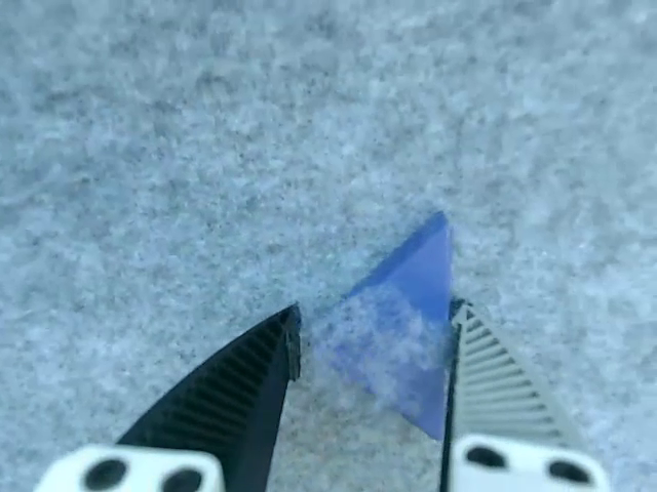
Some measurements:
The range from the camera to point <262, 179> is 4 inches.
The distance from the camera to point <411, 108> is 4 inches.
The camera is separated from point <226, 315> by 4 inches.
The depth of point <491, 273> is 4 inches.
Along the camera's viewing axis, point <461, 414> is 3 inches out.
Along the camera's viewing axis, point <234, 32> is 3 inches out.
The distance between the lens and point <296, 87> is 4 inches.
